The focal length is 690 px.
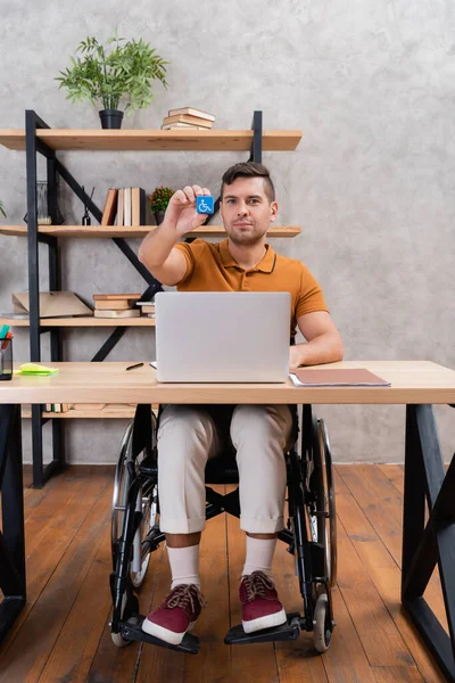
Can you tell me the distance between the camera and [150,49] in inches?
132

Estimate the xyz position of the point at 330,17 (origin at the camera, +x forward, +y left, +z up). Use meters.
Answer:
(3.37, -0.50, 1.58)

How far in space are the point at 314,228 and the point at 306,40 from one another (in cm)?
91

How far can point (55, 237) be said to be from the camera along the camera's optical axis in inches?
135

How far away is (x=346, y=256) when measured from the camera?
3.46 meters

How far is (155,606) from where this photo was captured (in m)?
1.95

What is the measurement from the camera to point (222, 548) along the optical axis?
2432mm

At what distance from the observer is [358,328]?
3.49 m

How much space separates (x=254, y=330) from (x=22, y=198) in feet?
8.02

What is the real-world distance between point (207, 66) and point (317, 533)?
96.9 inches

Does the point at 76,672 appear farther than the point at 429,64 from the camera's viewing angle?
No

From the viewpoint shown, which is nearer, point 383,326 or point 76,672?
point 76,672

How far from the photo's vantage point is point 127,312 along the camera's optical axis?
126 inches

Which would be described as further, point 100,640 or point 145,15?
point 145,15

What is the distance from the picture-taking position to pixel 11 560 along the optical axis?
190 cm

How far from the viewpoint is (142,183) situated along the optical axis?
135 inches

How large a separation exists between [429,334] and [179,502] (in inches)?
89.0

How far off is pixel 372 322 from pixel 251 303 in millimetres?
2229

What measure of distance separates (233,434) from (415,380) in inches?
17.9

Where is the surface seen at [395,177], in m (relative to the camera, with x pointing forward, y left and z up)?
(3.43, -0.84, 0.82)

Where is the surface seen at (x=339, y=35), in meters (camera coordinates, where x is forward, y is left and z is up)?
(3.38, -0.55, 1.50)
